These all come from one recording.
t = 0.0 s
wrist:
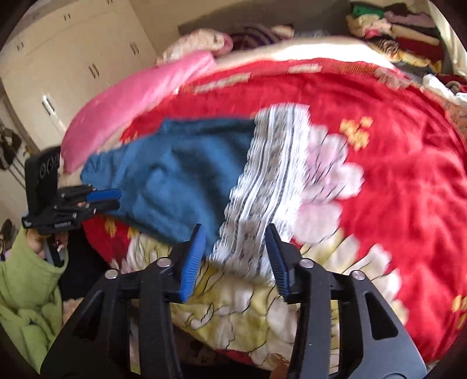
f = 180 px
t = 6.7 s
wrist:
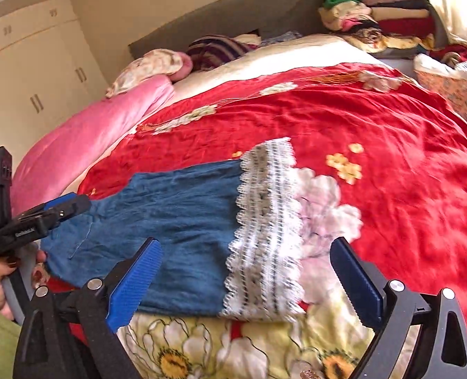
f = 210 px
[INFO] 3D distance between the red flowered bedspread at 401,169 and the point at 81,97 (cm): 308
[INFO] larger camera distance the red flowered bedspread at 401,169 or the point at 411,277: red flowered bedspread at 401,169
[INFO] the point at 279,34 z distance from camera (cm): 154
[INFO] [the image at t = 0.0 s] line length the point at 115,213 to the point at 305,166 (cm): 29
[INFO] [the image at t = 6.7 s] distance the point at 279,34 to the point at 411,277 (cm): 206
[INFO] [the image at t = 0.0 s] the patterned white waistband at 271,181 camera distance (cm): 18
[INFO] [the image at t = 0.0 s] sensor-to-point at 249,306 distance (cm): 12
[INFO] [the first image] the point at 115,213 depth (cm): 25
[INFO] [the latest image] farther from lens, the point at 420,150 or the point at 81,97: point at 81,97
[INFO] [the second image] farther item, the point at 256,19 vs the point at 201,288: point at 256,19
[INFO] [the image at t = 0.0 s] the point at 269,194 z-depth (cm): 17
